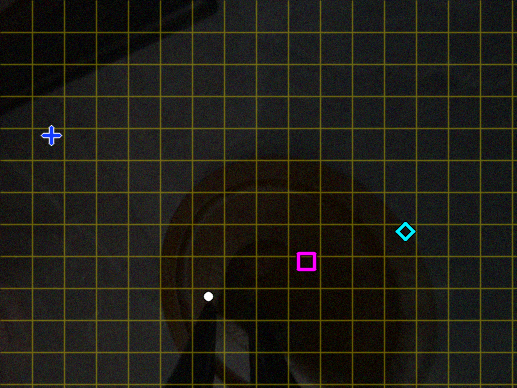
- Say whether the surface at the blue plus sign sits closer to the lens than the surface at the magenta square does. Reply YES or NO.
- NO
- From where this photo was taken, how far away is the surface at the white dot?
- 0.101 meters
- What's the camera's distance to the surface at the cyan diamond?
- 0.082 meters
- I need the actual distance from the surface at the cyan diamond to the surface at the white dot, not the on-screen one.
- 0.082 meters
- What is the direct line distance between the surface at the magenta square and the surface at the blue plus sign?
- 0.177 meters
